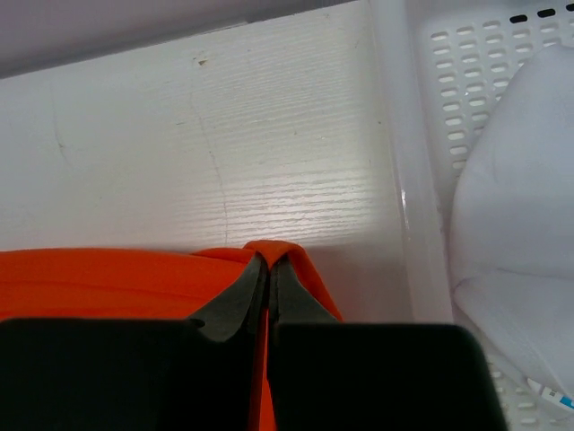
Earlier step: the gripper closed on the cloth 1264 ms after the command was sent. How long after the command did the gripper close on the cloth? 1264 ms
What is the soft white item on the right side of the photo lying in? A white perforated basket
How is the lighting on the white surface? The light is fairly dim and uneven, with a soft sheen on part of the surface.
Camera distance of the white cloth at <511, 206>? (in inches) 6.2 inches.
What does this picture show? A black two-fingered gripper pinches a bright orange cloth over a white surface, beside a white perforated basket with something soft and white in it.
